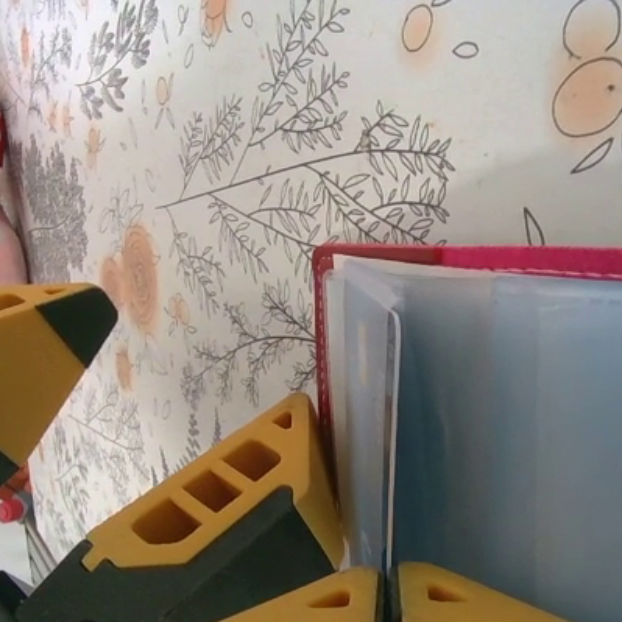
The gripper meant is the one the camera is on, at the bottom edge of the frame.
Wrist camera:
(1) With 2 inches more along my pointing direction, would I still be short of the card holder at column 586, row 262?
Solution: no
(2) Which way, and how far, should the hand shift sideways to be centered on the card holder at column 586, row 262? Reply in plain English.
Solution: 1.1 inches right.
